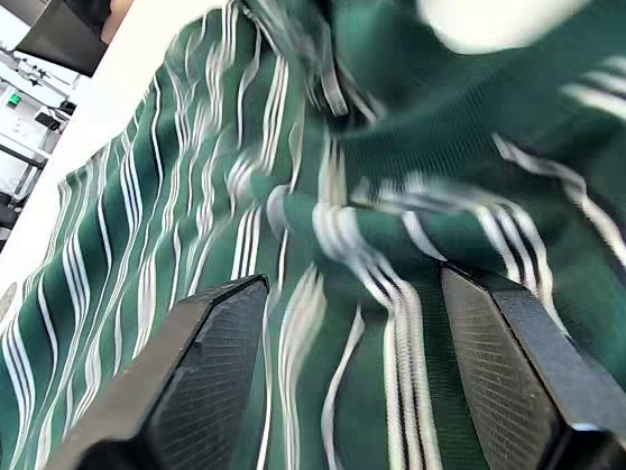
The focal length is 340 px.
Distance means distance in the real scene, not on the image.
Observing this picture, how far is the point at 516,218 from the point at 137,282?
0.19 metres

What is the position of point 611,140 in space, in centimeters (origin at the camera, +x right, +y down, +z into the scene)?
(7.0, -2.2, 7.8)

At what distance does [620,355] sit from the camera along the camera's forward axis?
0.06 meters

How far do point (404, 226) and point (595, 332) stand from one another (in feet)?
0.18

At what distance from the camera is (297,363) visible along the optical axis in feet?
0.36

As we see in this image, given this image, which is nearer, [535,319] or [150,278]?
[535,319]

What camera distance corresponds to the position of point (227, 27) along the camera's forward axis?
0.26 meters

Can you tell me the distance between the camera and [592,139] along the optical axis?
80 mm

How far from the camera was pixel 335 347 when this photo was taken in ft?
0.34

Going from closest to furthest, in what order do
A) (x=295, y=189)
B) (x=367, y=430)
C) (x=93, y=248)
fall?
1. (x=367, y=430)
2. (x=295, y=189)
3. (x=93, y=248)

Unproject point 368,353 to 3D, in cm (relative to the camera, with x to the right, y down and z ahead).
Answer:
(1.7, 3.6, 9.8)

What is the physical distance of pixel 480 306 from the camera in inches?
2.75

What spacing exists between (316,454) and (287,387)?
0.02m

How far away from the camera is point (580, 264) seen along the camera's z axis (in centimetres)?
7.4

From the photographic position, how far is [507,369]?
59 mm

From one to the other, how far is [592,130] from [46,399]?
290 mm

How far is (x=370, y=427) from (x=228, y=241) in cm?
9.9

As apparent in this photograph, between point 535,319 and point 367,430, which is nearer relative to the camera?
point 535,319

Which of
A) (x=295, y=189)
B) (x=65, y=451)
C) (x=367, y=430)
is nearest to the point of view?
(x=65, y=451)

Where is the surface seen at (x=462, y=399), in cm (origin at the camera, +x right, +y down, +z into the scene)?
(3.8, 4.2, 8.0)

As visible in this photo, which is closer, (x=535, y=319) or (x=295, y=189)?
(x=535, y=319)

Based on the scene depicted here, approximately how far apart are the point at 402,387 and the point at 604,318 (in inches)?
1.94

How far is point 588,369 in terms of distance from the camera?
52 millimetres
